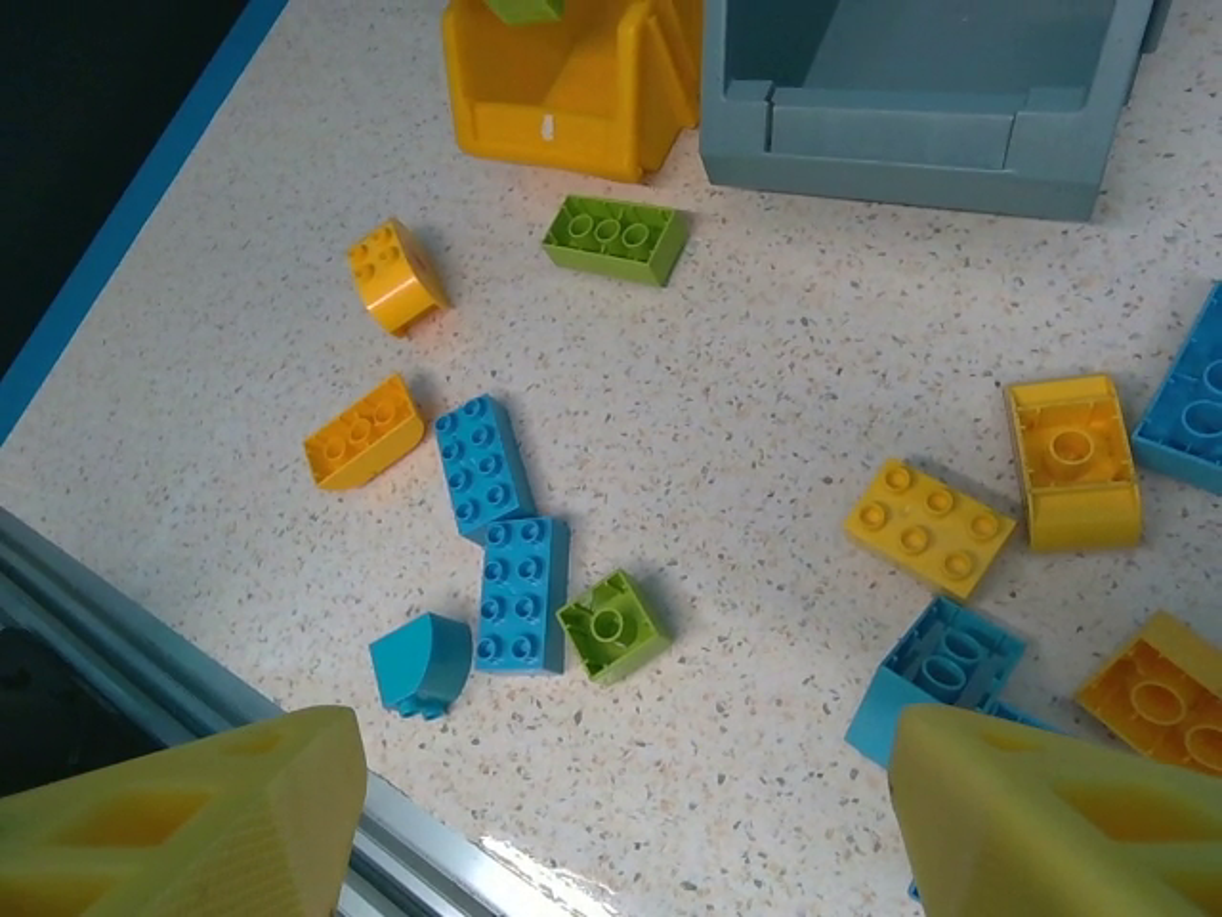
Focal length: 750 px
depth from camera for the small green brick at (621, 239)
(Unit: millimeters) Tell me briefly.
The small green brick at (621, 239) sits 356 millimetres from the camera.
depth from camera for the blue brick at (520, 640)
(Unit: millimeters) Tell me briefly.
The blue brick at (520, 640) sits 298 millimetres from the camera.
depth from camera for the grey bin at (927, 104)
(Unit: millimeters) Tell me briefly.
The grey bin at (927, 104) sits 272 millimetres from the camera.
